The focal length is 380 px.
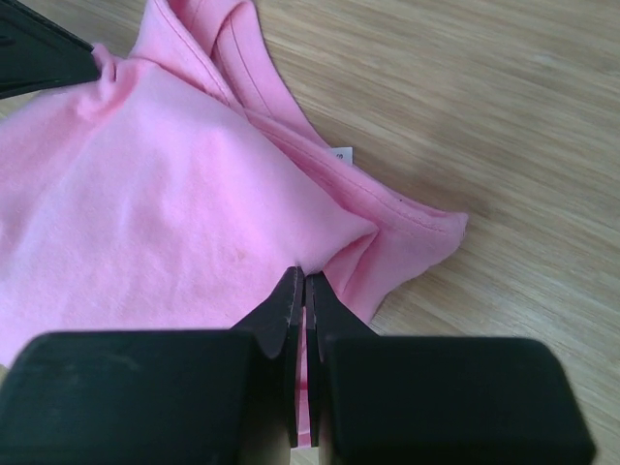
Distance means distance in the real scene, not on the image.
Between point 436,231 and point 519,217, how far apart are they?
40mm

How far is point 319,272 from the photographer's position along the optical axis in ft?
0.454

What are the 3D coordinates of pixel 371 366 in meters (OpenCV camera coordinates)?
(0.005, 0.012, 0.033)

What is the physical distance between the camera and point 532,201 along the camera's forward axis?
158 millimetres

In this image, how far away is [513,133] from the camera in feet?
0.519

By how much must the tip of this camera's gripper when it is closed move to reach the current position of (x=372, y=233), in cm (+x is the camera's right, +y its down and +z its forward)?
(2.8, -1.7, 0.5)

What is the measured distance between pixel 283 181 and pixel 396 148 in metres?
0.058

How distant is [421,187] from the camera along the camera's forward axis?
173 mm

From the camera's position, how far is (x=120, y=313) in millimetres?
179

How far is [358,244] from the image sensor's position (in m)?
0.153

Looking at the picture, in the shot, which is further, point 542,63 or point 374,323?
point 374,323

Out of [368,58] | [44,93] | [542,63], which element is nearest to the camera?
[542,63]

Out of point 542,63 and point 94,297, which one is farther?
point 94,297

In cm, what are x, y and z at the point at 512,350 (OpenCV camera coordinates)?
(1.8, 1.1, 3.4)

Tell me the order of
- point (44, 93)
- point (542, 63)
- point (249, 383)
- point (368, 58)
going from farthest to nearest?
point (44, 93) → point (368, 58) → point (542, 63) → point (249, 383)

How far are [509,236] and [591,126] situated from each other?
5.3cm

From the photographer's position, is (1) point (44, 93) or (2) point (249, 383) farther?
(1) point (44, 93)

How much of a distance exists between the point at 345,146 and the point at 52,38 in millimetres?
151

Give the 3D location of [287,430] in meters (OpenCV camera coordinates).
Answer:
(-0.004, 0.036, 0.069)

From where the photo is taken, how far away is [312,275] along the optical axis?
0.136 m

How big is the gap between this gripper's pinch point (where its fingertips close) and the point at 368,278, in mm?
29

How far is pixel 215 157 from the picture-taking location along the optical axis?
174mm

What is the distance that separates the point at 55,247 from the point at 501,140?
0.216 meters

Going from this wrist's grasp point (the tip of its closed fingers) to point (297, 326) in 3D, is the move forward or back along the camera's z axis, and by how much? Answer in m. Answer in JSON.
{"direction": "back", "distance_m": 0.059}

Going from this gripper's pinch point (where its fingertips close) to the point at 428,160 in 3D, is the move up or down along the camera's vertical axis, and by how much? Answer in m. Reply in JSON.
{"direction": "up", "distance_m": 0.050}

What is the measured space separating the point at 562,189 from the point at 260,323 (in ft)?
0.449

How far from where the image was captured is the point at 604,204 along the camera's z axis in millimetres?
149
